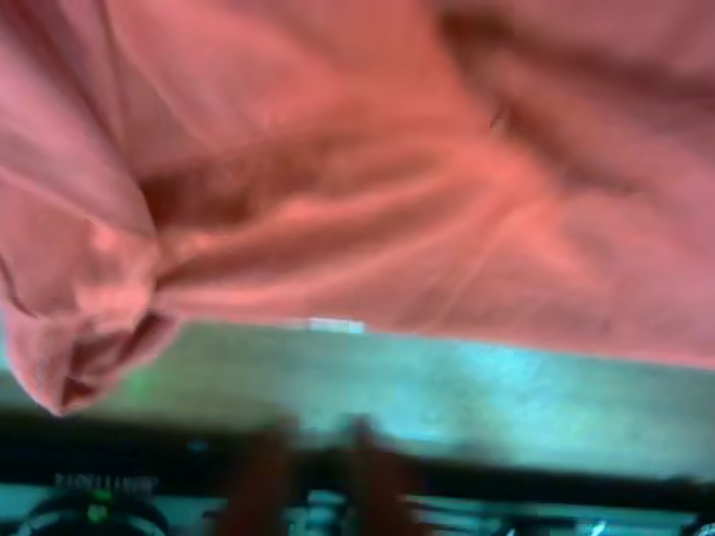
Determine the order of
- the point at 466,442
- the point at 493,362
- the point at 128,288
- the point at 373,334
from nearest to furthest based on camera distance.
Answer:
the point at 128,288 < the point at 373,334 < the point at 493,362 < the point at 466,442

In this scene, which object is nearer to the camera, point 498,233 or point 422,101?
point 422,101

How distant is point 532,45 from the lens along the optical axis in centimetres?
16.1

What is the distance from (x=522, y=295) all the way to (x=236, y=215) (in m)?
0.130

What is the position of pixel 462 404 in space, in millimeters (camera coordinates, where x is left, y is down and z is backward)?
(-54, 71, -255)

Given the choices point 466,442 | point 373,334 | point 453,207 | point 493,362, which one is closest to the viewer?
point 453,207

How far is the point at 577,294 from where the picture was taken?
0.224 meters

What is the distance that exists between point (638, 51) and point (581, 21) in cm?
2.4

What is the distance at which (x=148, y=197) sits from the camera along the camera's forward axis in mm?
170

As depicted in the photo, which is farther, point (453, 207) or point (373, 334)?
point (373, 334)

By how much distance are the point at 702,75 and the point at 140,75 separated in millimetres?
192

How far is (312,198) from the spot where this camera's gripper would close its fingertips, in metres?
0.104

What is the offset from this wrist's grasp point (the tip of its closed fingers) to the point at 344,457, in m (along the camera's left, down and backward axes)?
(0.000, 0.071, -0.172)

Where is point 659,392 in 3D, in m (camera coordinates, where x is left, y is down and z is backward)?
(-0.163, 0.067, -0.271)

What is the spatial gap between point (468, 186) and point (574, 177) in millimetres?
42

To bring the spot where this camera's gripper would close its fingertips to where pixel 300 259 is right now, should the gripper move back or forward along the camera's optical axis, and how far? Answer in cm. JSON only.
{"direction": "forward", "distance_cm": 9.7}

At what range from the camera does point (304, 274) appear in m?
0.194

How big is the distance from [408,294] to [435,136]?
7.0 cm

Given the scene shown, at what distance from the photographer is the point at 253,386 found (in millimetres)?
228

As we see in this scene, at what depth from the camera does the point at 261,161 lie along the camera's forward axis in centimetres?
17.2

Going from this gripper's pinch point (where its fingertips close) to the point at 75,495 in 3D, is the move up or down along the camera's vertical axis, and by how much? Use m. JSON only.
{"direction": "down", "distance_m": 0.067}

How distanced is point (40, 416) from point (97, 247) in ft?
0.397

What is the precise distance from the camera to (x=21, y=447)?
230mm

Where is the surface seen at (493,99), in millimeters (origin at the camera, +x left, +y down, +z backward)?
(-46, -57, -167)

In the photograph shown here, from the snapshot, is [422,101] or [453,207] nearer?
[422,101]

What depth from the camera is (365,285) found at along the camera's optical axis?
0.206 metres

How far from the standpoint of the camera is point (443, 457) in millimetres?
277
